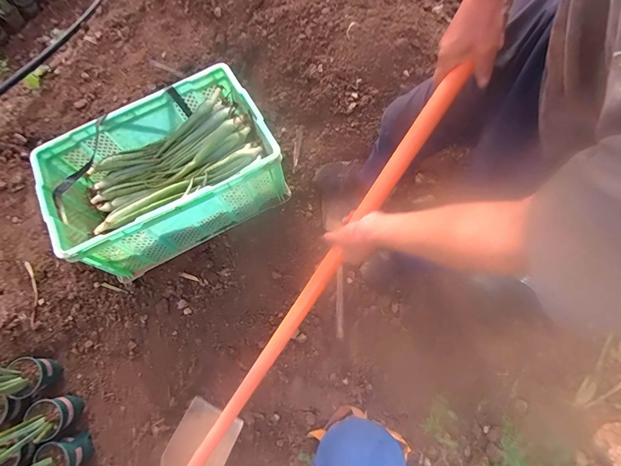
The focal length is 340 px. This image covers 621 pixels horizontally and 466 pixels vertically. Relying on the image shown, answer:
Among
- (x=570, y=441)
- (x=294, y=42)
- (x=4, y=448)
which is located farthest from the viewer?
(x=294, y=42)

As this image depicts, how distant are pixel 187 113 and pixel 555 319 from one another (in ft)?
4.77

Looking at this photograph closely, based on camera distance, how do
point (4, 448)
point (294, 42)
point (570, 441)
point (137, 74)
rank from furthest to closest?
point (137, 74), point (294, 42), point (570, 441), point (4, 448)

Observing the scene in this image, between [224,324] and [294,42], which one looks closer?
[224,324]

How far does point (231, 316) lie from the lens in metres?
1.21

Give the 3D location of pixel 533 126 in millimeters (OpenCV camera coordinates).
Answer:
(331, -159, 508)

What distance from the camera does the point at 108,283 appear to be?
121.6cm

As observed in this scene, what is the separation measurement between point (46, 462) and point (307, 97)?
144.5 centimetres

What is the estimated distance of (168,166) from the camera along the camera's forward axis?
1172 mm

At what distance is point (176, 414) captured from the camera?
1145 mm

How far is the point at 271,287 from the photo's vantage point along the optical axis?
121.2 centimetres

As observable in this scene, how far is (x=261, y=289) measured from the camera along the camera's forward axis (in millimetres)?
1215

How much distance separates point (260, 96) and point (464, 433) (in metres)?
1.42

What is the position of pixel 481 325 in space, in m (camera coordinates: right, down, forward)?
(0.604, 0.326, 1.204)

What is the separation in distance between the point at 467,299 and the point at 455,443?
464 mm

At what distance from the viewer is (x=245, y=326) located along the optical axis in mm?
1195

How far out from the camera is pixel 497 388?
44.72 inches

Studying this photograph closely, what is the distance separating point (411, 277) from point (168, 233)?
0.83m

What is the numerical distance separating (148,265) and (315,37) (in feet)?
3.33

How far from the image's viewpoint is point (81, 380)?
1187 millimetres

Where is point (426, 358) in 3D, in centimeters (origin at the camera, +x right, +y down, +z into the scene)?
(40.1, 43.2, 118.1)

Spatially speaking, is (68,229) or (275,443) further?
(275,443)

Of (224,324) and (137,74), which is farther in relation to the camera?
(137,74)
